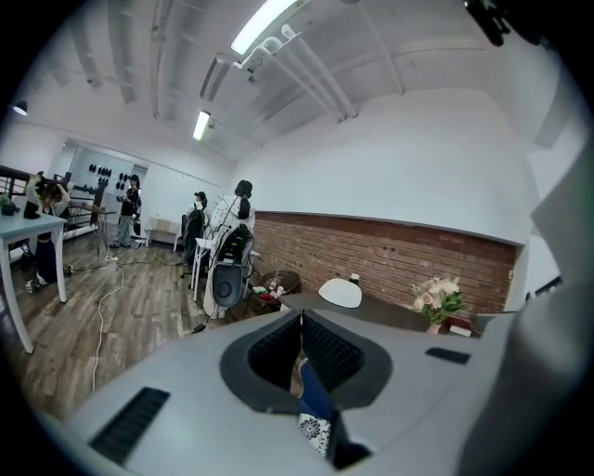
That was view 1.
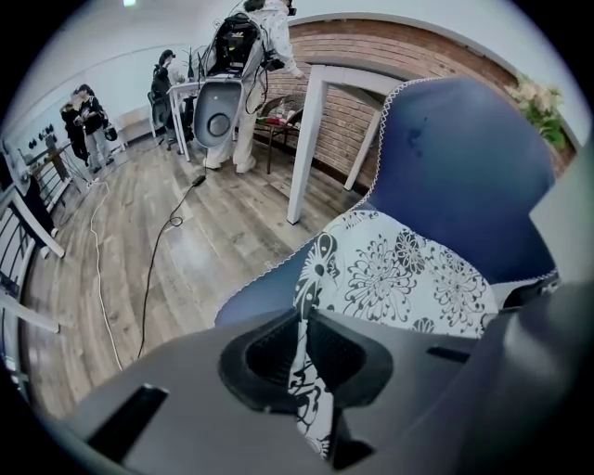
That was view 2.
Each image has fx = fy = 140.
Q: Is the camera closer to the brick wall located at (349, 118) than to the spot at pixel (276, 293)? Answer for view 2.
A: No.
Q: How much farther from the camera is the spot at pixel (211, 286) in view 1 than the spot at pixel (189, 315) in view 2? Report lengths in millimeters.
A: 783 millimetres.
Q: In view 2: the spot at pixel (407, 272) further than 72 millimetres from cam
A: Yes.
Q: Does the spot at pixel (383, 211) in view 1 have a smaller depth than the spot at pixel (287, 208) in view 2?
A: No.
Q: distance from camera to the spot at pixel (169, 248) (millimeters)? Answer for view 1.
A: 2876 millimetres.
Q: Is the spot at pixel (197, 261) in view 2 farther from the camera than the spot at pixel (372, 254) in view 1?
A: No.
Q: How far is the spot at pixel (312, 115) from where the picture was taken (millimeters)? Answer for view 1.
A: 1799 millimetres.
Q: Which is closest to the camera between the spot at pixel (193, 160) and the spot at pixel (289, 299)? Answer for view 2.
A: The spot at pixel (289, 299).
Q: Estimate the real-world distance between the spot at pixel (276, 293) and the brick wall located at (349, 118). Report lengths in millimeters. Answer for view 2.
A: 1322 millimetres.
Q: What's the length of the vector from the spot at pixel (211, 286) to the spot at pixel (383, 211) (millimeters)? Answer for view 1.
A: 1710 millimetres.
